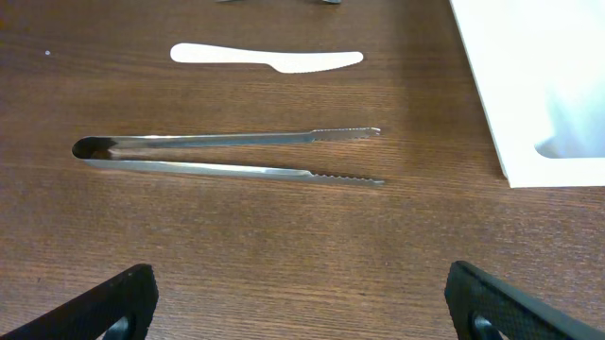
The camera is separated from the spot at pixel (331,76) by 10.0 in.
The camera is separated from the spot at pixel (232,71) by 10.6 in.
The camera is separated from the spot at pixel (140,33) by 12.1 in.
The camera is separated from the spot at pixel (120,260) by 8.0 in.
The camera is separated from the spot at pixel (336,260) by 7.4 in.
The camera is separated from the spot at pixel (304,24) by 11.3 in.
